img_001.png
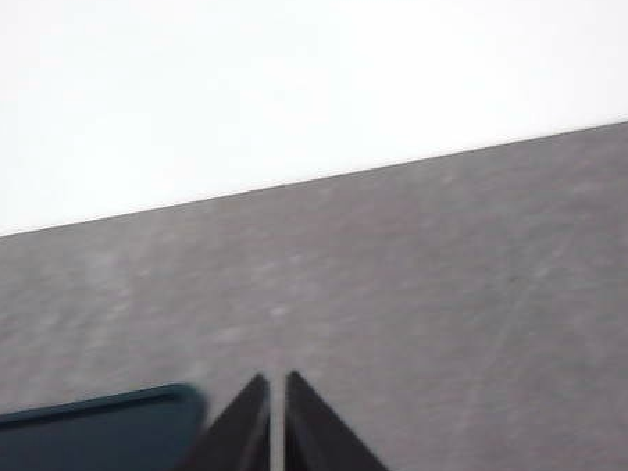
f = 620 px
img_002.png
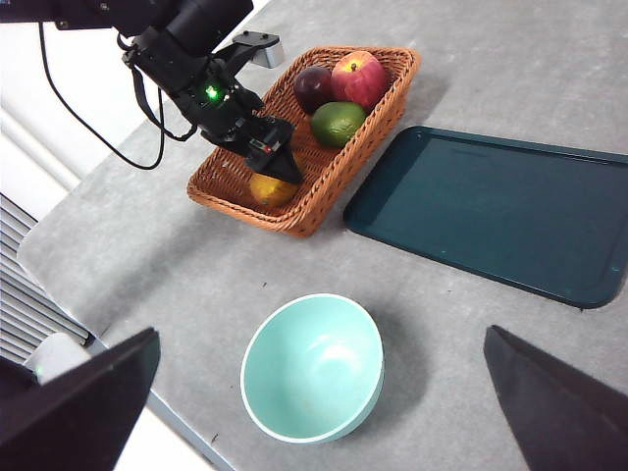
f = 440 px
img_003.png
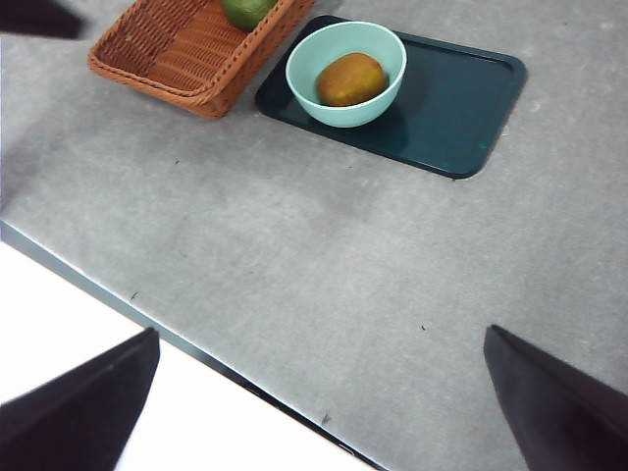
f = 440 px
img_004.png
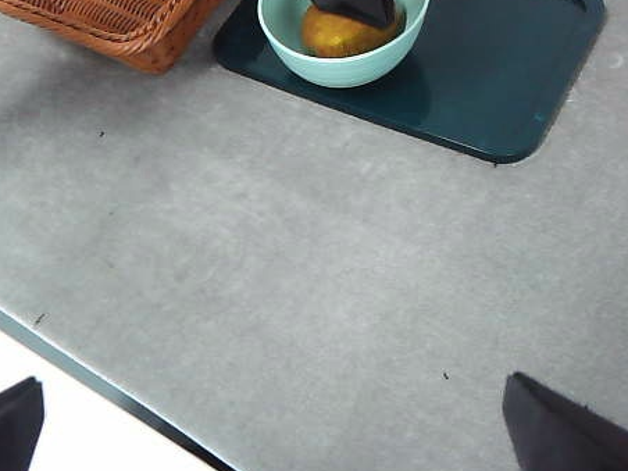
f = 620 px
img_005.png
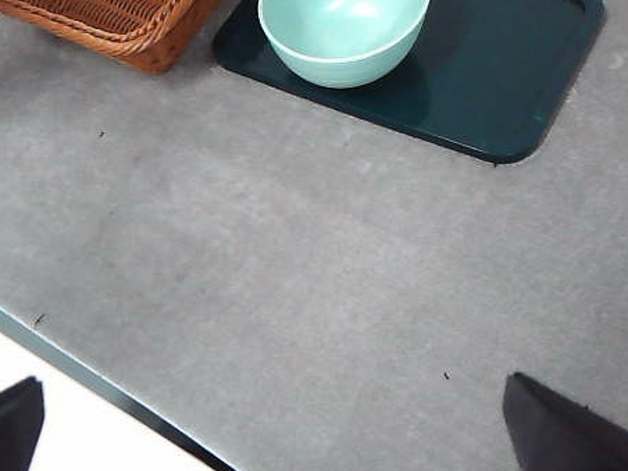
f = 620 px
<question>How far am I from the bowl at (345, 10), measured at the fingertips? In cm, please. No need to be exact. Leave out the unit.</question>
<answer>43</answer>
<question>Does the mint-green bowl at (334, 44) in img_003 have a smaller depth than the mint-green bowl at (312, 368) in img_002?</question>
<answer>no</answer>
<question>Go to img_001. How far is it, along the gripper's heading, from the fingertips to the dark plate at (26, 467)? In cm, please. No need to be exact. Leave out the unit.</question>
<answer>22</answer>
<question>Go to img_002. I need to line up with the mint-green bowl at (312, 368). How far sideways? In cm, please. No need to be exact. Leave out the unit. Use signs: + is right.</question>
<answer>-1</answer>
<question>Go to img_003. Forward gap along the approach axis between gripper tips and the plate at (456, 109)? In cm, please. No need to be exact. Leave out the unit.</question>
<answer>37</answer>
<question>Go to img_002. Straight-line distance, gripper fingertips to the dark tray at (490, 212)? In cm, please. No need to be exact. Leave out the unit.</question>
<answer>35</answer>
